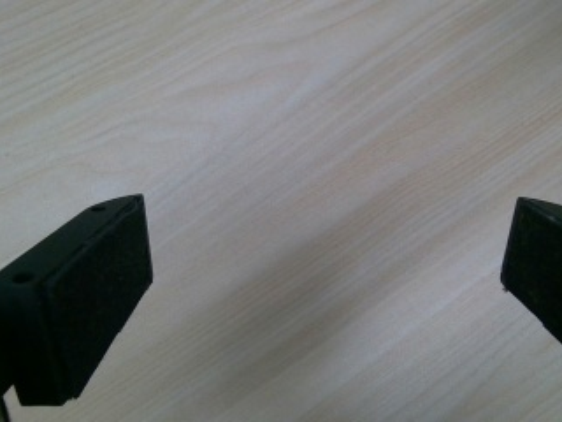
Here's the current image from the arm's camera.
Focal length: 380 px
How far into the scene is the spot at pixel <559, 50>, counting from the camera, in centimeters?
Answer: The camera sees the spot at pixel <559, 50> at a depth of 19.2 cm.
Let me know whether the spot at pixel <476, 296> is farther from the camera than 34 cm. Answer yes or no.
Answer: No.
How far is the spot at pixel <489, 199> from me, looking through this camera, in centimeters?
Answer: The spot at pixel <489, 199> sits 17.4 cm from the camera.
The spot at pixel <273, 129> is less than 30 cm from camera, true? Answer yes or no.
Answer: Yes.
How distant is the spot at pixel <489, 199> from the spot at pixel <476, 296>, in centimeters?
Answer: The distance of the spot at pixel <476, 296> from the spot at pixel <489, 199> is about 4.6 cm.
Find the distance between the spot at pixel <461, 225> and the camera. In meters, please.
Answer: From where the picture was taken, the spot at pixel <461, 225> is about 0.172 m away.
